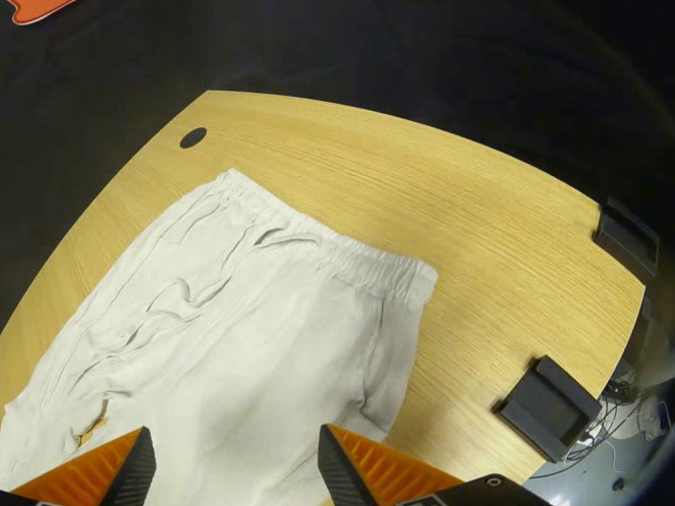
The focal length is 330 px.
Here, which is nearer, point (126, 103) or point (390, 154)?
point (390, 154)

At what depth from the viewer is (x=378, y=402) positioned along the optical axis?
200 mm

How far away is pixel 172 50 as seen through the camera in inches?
17.33

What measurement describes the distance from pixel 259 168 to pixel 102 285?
0.263 m

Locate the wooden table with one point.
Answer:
[489, 226]

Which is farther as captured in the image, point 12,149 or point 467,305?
point 12,149

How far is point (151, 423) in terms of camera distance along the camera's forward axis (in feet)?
0.708

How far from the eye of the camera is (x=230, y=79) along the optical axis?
571mm

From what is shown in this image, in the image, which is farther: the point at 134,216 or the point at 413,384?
the point at 134,216

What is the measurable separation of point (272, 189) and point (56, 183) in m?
0.392

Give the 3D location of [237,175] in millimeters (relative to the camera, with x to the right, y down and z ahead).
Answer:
(-109, -104, 358)

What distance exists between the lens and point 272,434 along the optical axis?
19.8 centimetres

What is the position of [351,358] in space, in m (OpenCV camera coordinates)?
(0.013, 0.083, 0.220)

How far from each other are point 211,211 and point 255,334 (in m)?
0.177

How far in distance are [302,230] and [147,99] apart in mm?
450

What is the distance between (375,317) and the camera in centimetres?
23.3

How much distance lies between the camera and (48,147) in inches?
13.48

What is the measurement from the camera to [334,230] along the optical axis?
0.298m
